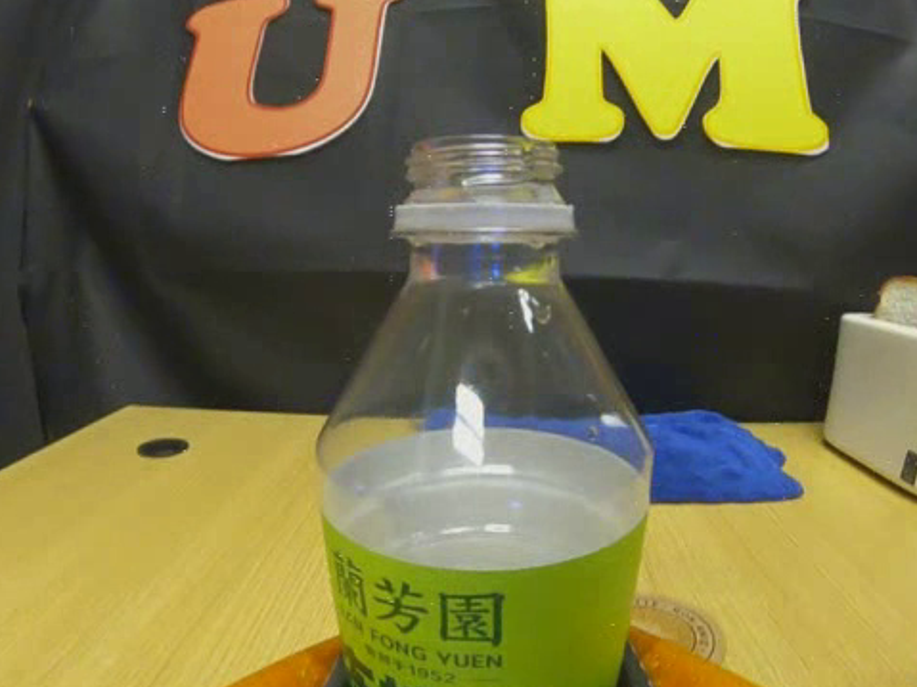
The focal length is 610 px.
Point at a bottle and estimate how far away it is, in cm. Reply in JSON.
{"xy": [481, 448], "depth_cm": 8.6}
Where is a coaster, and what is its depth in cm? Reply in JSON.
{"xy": [659, 615], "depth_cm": 29.8}
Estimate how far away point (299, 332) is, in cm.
65.3
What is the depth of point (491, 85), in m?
0.570
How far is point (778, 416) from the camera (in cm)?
63.3
